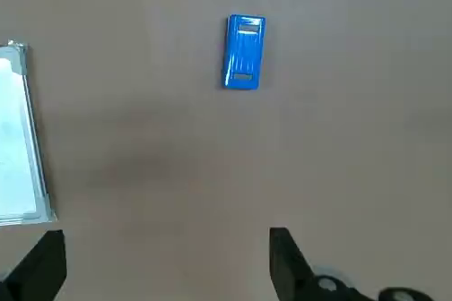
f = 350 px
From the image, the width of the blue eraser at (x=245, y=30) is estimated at 0.054 metres.
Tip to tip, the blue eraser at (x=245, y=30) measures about 0.110 metres.
